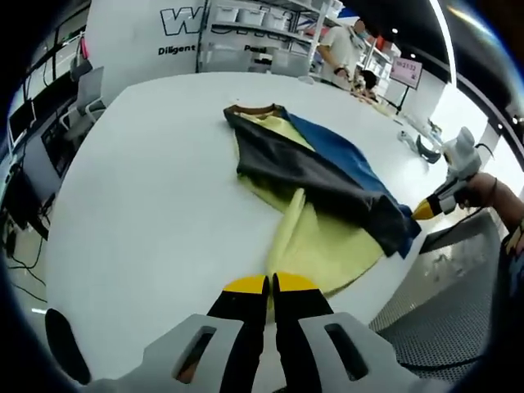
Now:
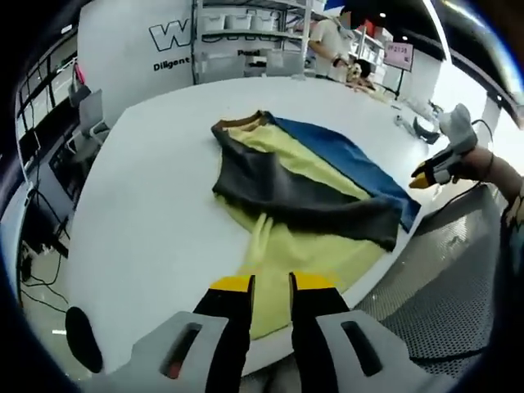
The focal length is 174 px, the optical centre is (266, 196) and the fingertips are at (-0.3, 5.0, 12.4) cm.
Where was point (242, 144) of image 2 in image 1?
[261, 127]
